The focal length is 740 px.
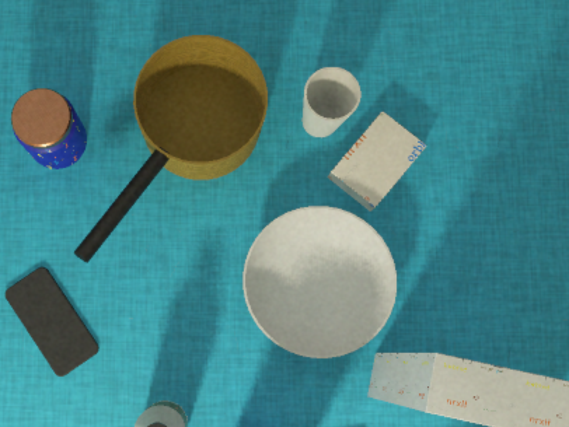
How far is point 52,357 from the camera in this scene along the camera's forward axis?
0.944m

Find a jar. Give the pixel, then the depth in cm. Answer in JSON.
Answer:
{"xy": [48, 128], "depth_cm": 90.1}

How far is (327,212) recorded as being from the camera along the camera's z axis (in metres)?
0.974

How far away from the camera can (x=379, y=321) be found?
95.6 centimetres

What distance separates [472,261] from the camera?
1032mm

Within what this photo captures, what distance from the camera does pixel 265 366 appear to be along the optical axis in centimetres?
97.8

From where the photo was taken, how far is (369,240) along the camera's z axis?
38.64 inches

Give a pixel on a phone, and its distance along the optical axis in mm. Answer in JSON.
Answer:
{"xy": [52, 321], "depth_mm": 953}

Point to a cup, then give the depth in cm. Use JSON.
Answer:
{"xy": [328, 100], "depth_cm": 103.3}

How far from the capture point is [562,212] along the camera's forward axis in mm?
1057
